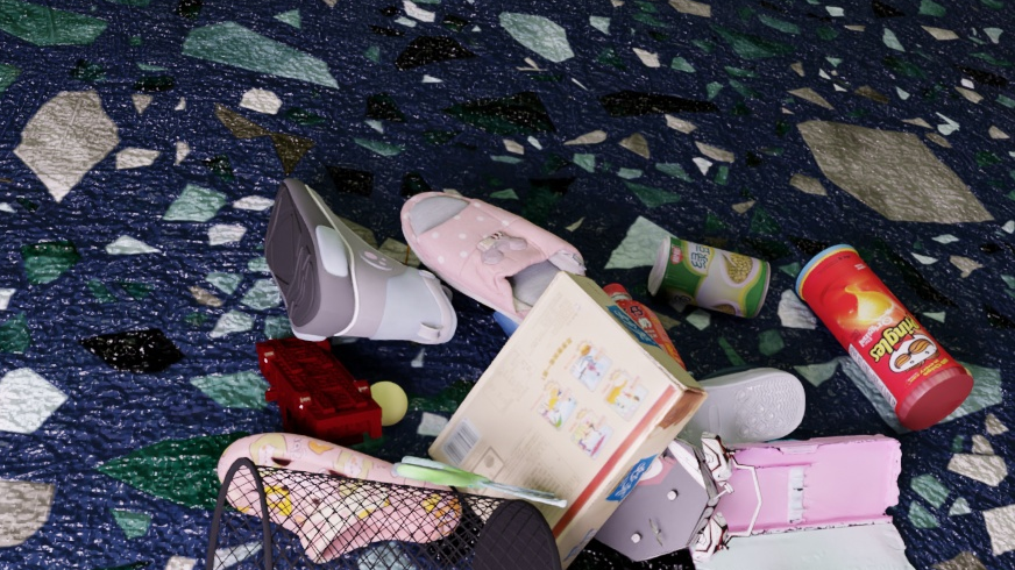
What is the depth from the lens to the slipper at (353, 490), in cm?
84.8
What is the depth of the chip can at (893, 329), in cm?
116.9
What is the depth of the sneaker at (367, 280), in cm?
103.7
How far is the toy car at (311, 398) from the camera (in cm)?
93.1
